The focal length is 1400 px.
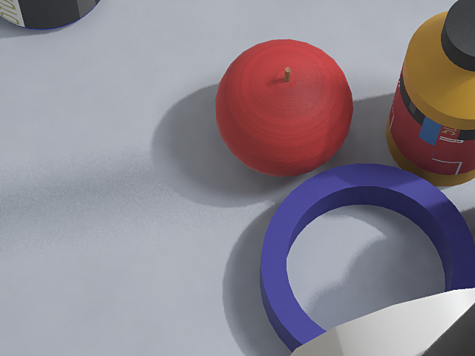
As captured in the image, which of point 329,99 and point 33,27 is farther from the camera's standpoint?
point 33,27

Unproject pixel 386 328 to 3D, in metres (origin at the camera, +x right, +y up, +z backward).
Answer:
(0.048, -0.048, -0.450)

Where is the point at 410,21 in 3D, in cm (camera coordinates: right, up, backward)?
(8.8, 7.9, -70.9)

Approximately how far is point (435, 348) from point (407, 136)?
0.832ft

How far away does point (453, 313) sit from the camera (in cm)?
45.0

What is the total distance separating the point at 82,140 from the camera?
68.2 cm

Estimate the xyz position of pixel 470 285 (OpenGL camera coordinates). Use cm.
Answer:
(10.6, -4.9, -63.1)

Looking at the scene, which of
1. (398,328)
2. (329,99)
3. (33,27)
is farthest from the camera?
(33,27)

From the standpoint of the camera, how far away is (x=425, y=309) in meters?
0.450

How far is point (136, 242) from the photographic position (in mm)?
662

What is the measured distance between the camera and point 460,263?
635mm

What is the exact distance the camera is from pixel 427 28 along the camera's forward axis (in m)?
0.611

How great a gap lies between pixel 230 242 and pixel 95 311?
0.071 meters

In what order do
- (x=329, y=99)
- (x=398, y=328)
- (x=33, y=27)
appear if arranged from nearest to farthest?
(x=398, y=328) → (x=329, y=99) → (x=33, y=27)

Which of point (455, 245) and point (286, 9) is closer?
point (455, 245)

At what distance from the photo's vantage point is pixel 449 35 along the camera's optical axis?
579mm

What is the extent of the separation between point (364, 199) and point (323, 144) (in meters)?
0.043

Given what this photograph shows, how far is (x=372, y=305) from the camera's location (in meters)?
0.652

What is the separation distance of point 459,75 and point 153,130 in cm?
16.5

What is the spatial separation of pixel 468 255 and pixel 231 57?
0.518ft

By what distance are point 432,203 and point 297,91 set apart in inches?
3.27

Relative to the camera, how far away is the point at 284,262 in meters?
0.634

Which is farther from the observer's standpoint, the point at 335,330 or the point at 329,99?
the point at 329,99
